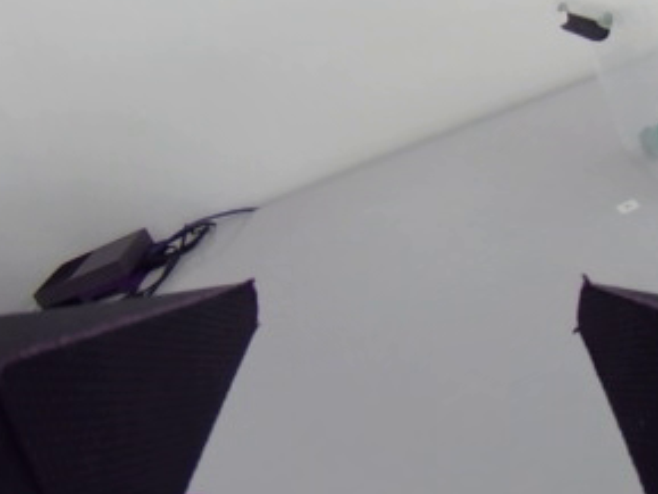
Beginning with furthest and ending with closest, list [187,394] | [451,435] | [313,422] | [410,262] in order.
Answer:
[410,262], [313,422], [451,435], [187,394]

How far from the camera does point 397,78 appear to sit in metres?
0.725

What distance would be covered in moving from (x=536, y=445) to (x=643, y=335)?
0.223 metres

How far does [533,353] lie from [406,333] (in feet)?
0.374

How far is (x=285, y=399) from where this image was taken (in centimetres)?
41.2

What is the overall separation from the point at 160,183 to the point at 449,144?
1.592 feet

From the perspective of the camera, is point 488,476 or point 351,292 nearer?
point 488,476

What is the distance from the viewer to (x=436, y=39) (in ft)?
2.263

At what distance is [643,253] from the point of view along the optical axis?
341 millimetres

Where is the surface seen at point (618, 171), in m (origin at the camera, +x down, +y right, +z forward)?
(-0.068, 0.284, 0.448)

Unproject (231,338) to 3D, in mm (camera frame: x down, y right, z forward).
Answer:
(18, -20, 101)

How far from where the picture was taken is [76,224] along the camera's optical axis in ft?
2.999

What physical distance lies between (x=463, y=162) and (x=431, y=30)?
20.9 cm

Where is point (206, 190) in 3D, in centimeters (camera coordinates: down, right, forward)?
(-9.0, -20.8, 84.8)

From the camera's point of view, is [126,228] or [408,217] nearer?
[408,217]

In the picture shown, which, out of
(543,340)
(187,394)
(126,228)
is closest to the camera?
(187,394)

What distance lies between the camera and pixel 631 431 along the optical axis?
0.080 meters

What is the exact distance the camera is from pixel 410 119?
75.5cm

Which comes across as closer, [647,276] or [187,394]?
[187,394]

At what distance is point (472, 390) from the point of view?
32.7cm

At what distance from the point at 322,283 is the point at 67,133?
585 mm

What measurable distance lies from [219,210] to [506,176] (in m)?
0.496

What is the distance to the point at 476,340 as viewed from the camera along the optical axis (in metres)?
0.364
